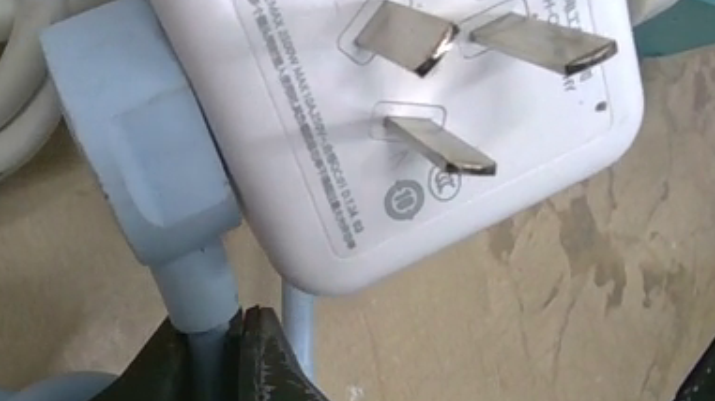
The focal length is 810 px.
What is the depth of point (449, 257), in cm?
24.4
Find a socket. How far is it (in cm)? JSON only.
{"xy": [284, 87], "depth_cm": 9.8}
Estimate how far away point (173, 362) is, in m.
0.117
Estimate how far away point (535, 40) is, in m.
0.096
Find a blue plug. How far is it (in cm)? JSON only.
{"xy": [145, 135], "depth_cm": 10.0}
